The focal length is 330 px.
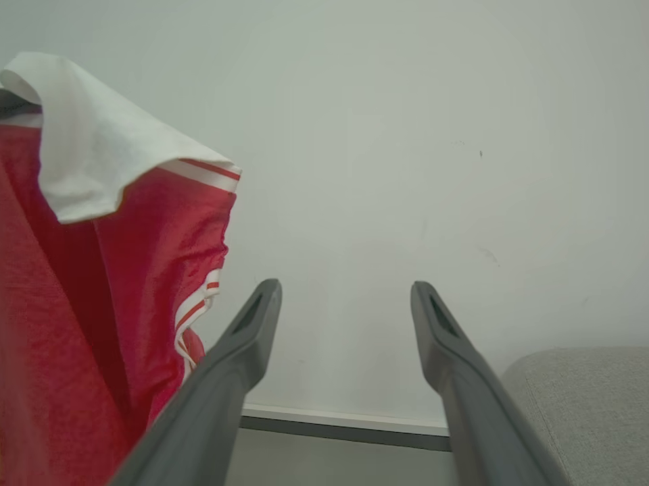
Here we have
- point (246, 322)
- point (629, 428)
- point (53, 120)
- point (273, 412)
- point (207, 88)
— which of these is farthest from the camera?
point (273, 412)

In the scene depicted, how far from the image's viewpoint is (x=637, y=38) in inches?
16.32

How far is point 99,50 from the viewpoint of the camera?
625 millimetres

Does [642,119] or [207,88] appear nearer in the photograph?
[642,119]

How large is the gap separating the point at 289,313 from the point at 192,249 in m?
0.48

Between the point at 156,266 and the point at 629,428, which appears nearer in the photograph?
the point at 156,266

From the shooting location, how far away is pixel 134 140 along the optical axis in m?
0.19

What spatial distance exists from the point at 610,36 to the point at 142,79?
738mm

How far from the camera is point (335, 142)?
1.831 feet

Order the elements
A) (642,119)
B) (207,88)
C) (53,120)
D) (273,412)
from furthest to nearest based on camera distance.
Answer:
(273,412) → (207,88) → (642,119) → (53,120)

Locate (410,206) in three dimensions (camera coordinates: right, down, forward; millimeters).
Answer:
(140, -61, 551)

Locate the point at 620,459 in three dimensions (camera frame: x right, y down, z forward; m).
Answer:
(0.258, 0.188, 0.245)

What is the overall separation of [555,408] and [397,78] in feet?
1.61

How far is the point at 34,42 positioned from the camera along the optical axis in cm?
65.1

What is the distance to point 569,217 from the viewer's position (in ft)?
1.61

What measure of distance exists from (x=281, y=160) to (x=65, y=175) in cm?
41.8

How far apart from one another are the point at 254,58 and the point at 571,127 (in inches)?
19.68

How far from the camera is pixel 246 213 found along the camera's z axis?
2.077 feet

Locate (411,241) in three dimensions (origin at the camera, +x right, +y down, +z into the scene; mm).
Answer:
(147, -2, 565)

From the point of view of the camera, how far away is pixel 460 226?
53.7 cm

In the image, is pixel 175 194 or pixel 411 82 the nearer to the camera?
pixel 175 194

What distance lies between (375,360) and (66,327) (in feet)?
1.80

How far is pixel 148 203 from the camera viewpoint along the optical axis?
8.07 inches
